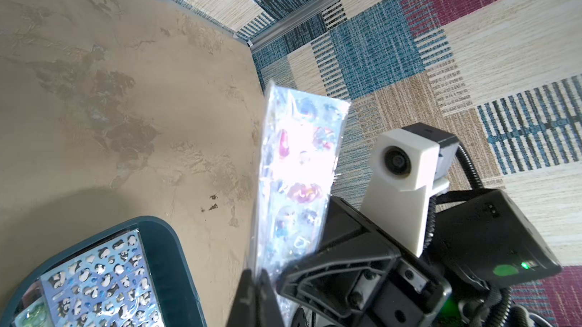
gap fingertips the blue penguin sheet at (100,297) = 23.1cm
